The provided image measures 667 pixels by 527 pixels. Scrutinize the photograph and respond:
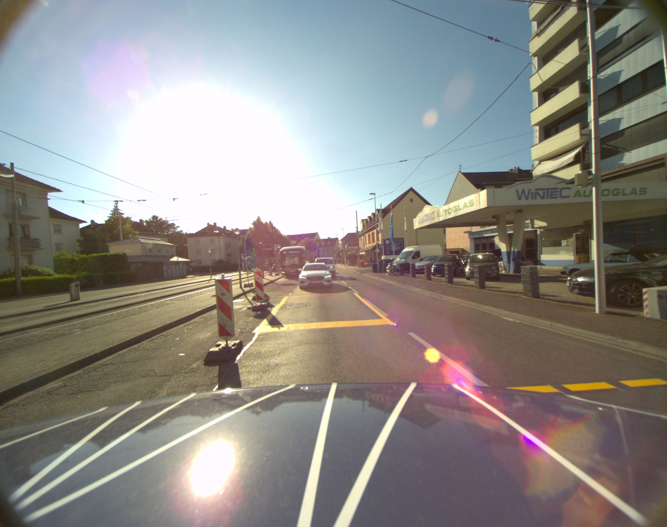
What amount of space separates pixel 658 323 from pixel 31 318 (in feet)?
64.8

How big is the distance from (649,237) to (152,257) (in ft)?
157

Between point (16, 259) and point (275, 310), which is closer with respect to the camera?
point (275, 310)

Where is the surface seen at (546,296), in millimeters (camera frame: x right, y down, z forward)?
(7515, 1066, 8306)

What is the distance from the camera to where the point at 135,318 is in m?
8.43

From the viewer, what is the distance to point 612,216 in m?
13.6

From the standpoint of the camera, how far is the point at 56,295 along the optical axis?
18.8m

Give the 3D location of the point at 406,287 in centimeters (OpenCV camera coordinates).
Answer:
(386, 117, 1267)

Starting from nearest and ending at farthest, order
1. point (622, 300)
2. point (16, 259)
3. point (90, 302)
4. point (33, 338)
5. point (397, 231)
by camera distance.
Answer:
point (622, 300)
point (33, 338)
point (90, 302)
point (16, 259)
point (397, 231)

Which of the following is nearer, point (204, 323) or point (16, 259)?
point (204, 323)

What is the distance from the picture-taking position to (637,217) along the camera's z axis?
42.8 feet

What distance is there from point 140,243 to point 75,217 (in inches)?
697

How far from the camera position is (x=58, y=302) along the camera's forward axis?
1408 cm

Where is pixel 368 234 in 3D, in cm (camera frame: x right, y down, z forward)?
(712, -676, 4935)

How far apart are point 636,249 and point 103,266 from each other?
153 ft

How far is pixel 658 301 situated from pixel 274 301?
1052 centimetres

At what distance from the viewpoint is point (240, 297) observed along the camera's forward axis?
11570mm

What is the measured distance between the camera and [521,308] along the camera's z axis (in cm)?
686

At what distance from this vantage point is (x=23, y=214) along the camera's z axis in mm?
21696

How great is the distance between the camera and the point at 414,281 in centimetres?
1512

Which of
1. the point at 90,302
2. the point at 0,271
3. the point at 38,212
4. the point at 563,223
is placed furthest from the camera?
the point at 38,212

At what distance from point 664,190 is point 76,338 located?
2340 cm

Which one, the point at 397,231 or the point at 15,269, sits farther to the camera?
the point at 397,231
